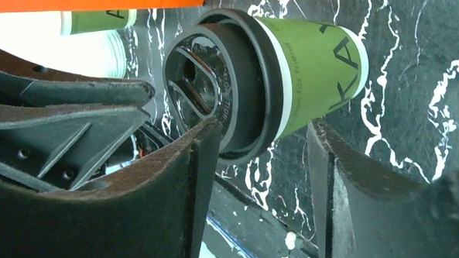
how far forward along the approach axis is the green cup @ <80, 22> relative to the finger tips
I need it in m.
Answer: Approximately 0.292 m.
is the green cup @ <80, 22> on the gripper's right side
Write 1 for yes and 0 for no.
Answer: 0
